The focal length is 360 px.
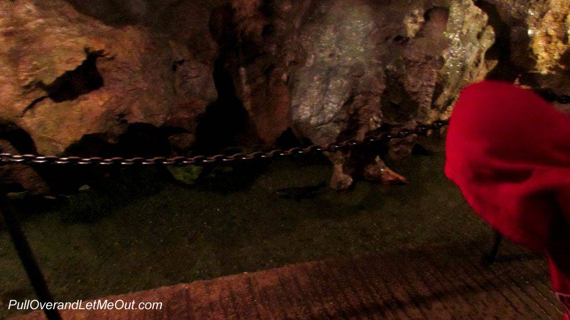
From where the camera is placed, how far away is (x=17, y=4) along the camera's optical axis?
330cm

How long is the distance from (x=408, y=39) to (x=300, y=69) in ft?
3.78

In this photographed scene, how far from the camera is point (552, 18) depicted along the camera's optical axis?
4.61 meters

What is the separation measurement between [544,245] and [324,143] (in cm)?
254

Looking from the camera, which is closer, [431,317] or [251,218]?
[431,317]

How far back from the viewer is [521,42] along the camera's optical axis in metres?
4.59

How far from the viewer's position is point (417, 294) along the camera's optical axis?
2.23 metres

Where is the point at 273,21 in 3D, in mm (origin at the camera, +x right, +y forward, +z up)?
(-128, 4109, 1586)

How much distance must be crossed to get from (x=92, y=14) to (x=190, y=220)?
2.37 metres

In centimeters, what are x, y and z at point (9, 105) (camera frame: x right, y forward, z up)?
(-238, 310, 48)

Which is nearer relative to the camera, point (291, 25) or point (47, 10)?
point (47, 10)

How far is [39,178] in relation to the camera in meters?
3.48

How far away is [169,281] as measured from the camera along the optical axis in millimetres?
2850

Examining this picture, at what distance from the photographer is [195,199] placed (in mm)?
3711

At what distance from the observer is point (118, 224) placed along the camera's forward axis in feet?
11.1

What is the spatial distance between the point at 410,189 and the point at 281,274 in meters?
2.07

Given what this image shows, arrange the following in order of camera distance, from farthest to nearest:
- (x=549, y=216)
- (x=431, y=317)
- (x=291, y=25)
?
(x=291, y=25) > (x=431, y=317) > (x=549, y=216)

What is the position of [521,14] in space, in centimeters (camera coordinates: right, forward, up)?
(299, 452, 184)

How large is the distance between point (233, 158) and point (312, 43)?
2.35m

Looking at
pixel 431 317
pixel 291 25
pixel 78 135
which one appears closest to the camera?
pixel 431 317

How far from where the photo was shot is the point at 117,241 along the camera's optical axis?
3.21 m

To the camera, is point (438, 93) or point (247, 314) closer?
point (247, 314)

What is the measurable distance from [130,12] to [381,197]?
3303 millimetres
